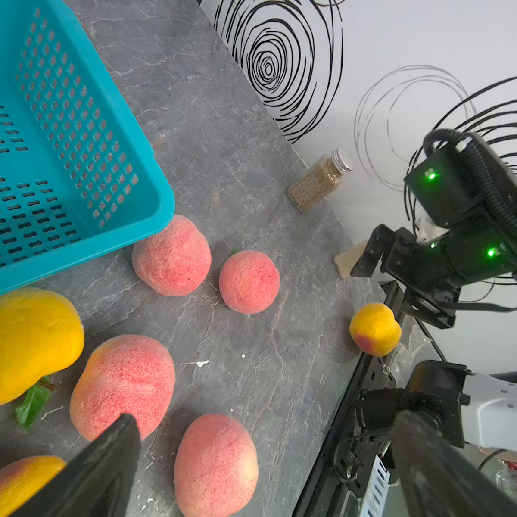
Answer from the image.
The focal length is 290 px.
Query: Would a 20 centimetres slot accommodate the pink round toy peach at column 248, row 278 widthwise? Write 1 for yes and 0 for no.
Result: 1
Query: From this vantage point, how far off is the teal-blue perforated plastic basket, in centimetres? No need to be exact. Don't use digits.
Result: Twenty-seven centimetres.
Query: How far is the pink round toy peach at column 248, row 278 from the green leaf at column 27, row 412, in centimetres? No need to be exact. Don't use digits.
Result: Twenty-one centimetres.
